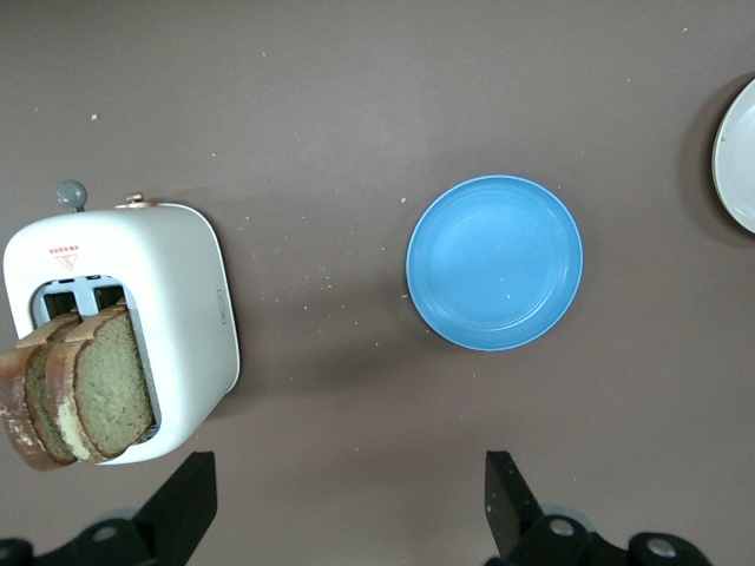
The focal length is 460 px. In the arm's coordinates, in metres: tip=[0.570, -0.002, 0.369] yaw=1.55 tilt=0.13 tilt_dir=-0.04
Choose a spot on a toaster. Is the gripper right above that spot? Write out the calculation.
Toaster: at (177, 307)
Going straight down, the gripper lands at: (373, 269)
Error right in the image: about -0.168 m
Error up in the image: about -0.002 m
Image right, in the arm's axes = (cos(yaw), sin(yaw)) = (cos(1.55), sin(1.55)) = (0.021, 1.000)
Image up, in the arm's axes = (-sin(yaw), cos(yaw)) = (-1.000, 0.021)
Move = error right * image right + error up * image up = -0.168 * (0.021, 1.000) + (-0.002) * (-1.000, 0.021) = (-0.002, -0.168) m
New position = tip + move = (0.570, -0.002) + (-0.002, -0.168) = (0.568, -0.170) m
Length of the move = sqrt((-0.002)^2 + (-0.168)^2) = 0.168 m
Lined up (within 0.02 m)? 0.168 >= 0.02, so no
